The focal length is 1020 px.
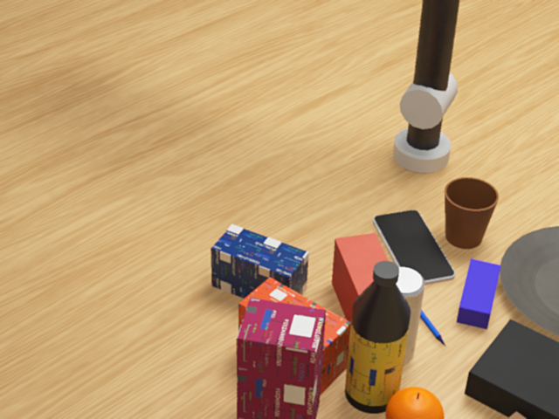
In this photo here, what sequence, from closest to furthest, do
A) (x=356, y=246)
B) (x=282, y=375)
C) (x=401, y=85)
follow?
(x=282, y=375), (x=356, y=246), (x=401, y=85)

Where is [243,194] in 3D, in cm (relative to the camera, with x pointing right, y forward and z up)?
(-5.7, 160.2, 2.4)

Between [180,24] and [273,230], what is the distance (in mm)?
647

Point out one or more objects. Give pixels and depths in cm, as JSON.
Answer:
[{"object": "block", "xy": [479, 294], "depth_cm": 139.4}, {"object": "bottle", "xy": [377, 341], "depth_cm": 118.7}]

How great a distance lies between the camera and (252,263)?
4.497ft

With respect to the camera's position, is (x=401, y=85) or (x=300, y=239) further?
(x=401, y=85)

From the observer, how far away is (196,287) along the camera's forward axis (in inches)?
56.55

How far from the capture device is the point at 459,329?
4.543ft

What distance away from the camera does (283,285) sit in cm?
132.1

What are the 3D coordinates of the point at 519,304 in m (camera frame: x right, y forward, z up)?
(0.329, 1.401, -0.130)

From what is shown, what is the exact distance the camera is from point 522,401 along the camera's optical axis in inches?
48.72

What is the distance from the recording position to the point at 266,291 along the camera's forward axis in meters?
1.312

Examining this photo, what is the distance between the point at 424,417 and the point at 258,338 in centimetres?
22.5

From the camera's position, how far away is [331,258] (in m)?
1.490

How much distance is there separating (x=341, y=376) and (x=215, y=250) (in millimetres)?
244

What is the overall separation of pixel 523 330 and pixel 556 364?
0.216 ft

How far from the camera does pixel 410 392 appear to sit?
3.988ft

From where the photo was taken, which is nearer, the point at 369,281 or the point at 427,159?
the point at 369,281
